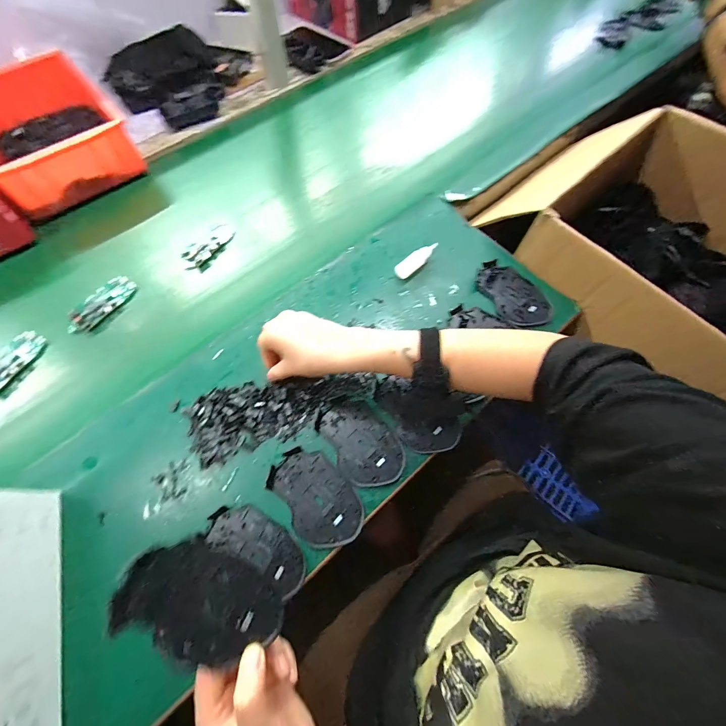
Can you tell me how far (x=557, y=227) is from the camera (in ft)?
1.422

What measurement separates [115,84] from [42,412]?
2.327 feet

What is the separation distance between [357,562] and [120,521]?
0.346 m

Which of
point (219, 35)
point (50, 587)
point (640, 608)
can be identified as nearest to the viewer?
point (640, 608)

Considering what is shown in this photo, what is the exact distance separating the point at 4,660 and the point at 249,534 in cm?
19.8

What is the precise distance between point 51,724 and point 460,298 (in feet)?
1.992

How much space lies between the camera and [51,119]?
2.051 ft

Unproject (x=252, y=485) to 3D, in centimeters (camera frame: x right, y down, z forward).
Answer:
(-12.6, 14.0, 37.4)

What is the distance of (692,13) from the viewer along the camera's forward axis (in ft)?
2.204

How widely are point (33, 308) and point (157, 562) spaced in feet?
1.543

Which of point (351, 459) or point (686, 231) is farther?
point (686, 231)

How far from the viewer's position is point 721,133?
0.502 metres

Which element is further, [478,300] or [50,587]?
[478,300]

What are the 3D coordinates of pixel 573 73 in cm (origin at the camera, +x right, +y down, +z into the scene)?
(47.4, -65.2, 73.5)

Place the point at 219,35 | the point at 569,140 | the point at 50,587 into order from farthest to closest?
the point at 219,35 > the point at 569,140 > the point at 50,587

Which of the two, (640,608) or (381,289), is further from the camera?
(381,289)

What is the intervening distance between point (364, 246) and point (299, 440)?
0.306 meters

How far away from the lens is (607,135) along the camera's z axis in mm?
553

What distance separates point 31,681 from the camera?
28.2cm

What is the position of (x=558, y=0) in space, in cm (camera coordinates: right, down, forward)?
(72.2, -133.7, 120.5)

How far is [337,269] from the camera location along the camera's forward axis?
19.19 inches

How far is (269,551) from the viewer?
344 millimetres

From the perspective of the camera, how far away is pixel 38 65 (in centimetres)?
58.9
